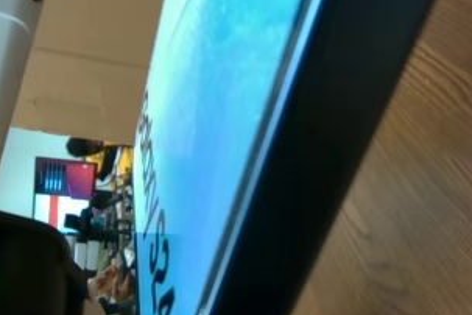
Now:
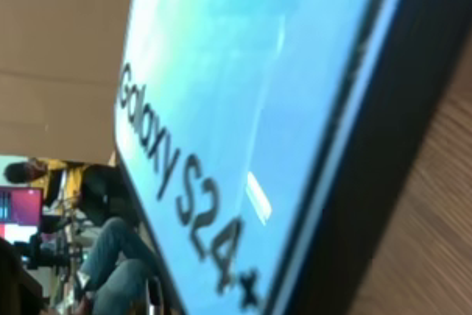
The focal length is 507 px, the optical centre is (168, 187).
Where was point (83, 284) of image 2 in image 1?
[129, 262]
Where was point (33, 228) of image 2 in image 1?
[85, 202]
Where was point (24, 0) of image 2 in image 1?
out of view
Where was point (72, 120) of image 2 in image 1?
[130, 105]
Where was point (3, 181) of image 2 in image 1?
[61, 152]
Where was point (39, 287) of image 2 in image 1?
[85, 274]
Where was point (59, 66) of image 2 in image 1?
[121, 50]
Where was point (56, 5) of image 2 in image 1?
out of view
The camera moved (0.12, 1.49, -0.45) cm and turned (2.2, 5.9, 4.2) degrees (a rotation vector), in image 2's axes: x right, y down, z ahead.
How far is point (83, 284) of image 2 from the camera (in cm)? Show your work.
Match in image 1: (129, 262)
Lens distortion: small
With the camera's turn undone = (129, 262) rotated by (-2.2, -5.9, -4.2) degrees = (82, 288)
Parallax in y = 288 − 284 = 4 px, too small to triangulate
Depth by eye ≈ 204.2 cm
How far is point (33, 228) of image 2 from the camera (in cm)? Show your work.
Match in image 1: (85, 202)
Lens distortion: small
With the camera's turn undone = (85, 202) rotated by (-2.2, -5.9, -4.2) degrees = (32, 230)
Parallax in y = 230 − 228 = 2 px, too small to triangulate
Depth by eye ≈ 334.6 cm
